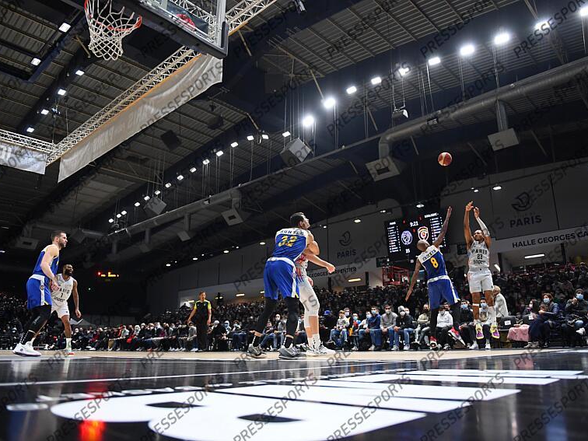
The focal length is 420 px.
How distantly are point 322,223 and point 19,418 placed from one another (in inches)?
996

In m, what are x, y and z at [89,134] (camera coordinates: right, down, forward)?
(-5.85, -2.45, 12.35)

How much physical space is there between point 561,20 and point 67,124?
611 inches

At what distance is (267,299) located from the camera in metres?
4.69

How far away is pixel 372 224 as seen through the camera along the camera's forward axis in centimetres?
2357

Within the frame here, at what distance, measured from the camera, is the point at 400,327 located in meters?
11.0

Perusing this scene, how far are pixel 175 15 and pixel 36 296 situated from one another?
4396 millimetres

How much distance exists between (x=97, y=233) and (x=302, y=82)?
16.4 meters

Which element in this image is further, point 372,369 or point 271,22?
point 271,22

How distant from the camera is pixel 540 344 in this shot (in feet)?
26.8

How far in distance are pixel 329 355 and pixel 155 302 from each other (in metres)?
33.7

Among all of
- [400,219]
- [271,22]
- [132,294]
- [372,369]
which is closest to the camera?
[372,369]

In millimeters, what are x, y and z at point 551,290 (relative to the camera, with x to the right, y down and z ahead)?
(8282, 2255, 13400)

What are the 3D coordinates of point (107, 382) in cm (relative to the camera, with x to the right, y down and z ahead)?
(-81, 70, 187)

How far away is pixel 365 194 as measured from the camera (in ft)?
73.3

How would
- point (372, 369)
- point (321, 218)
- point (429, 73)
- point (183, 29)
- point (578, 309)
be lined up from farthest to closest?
point (321, 218), point (429, 73), point (578, 309), point (183, 29), point (372, 369)

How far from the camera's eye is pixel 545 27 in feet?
33.5

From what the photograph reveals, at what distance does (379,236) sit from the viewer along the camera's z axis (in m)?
22.9

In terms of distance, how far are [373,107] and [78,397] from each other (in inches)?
570

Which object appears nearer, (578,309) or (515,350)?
(515,350)

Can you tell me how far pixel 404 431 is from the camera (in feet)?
2.48

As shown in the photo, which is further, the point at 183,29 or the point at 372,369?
the point at 183,29

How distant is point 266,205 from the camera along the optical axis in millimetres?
21230
